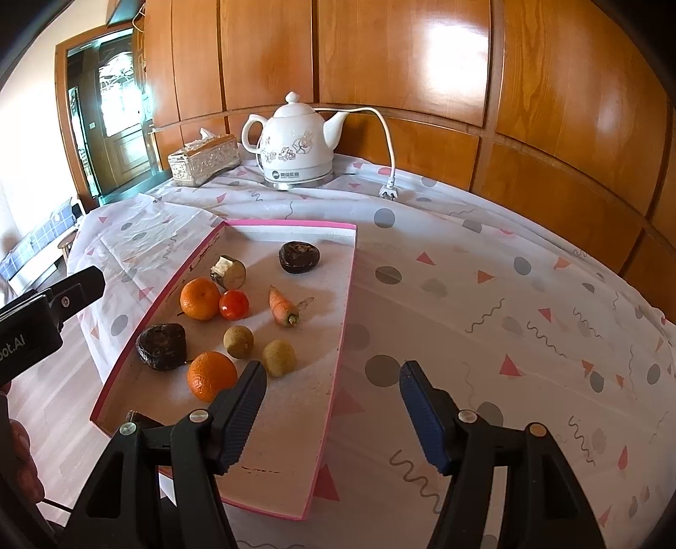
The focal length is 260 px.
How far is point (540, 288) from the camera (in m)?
0.276
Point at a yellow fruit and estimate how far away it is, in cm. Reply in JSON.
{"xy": [278, 359], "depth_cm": 18.2}
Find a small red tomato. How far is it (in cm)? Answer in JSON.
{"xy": [233, 303], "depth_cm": 21.9}
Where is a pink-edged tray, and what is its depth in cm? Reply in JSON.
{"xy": [273, 477], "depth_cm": 13.7}
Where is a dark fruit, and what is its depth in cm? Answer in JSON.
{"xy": [299, 258], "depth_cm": 26.8}
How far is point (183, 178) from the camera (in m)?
0.527
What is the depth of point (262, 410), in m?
0.172
